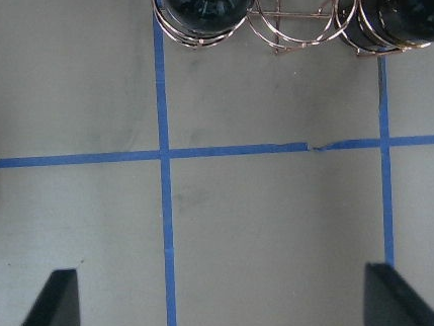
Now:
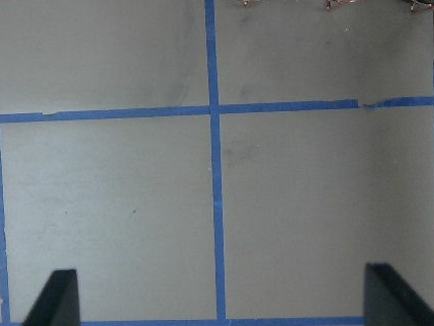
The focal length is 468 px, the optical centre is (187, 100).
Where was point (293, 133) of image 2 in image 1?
[245, 176]
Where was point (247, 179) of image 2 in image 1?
[199, 225]
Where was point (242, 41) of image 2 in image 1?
[192, 84]
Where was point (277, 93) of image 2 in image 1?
[228, 137]
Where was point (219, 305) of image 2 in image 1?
out of view
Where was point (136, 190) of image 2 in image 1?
[84, 239]
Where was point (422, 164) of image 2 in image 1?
[370, 205]
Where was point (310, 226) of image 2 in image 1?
[262, 271]
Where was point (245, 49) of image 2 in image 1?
[195, 92]
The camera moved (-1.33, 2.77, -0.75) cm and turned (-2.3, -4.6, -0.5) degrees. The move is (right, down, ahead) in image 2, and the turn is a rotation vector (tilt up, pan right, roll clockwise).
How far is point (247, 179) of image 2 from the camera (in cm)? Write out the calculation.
In image 1: (199, 225)
Lens distortion: small
Corrected for the turn = (199, 225) rotated by (2.3, 4.6, 0.5) degrees = (235, 206)
Disparity in y = 206 - 179 = 27 px
Pixels from centre = 206 - 100 = 106 px
Depth = (focal length * move down - pixels from centre * move ahead) / disparity = (468 * 2.77 - 106 * (-0.75)) / 27 = (1296.36 - (-79.5)) / 27 = 1375.86 / 27 = 51.0 cm
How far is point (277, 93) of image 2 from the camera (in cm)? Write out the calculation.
In image 1: (228, 137)
Lens distortion: small
Corrected for the turn = (228, 137) rotated by (2.3, 4.6, 0.5) degrees = (266, 119)
Disparity in y = 119 - 93 = 26 px
Pixels from centre = 119 - 100 = 19 px
Depth = (focal length * move down - pixels from centre * move ahead) / disparity = (468 * 2.77 - 19 * (-0.75)) / 26 = (1296.36 - (-14.25)) / 26 = 1310.61 / 26 = 50.4 cm
